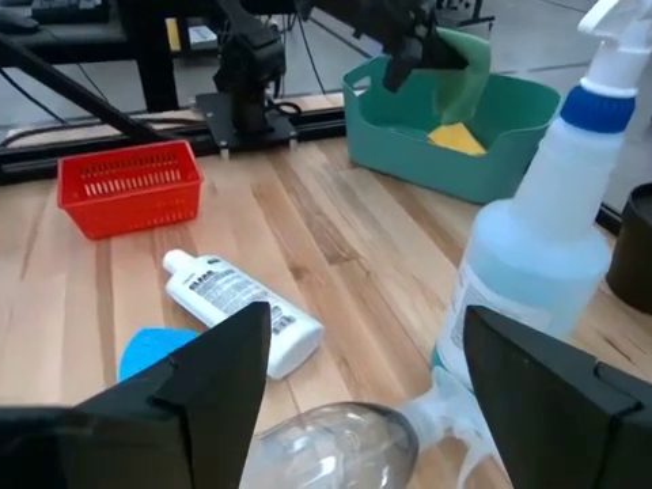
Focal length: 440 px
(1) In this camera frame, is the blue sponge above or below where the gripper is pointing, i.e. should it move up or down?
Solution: Down
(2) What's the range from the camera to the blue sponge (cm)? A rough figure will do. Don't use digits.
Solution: Thirty-eight centimetres
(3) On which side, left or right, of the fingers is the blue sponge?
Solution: Left
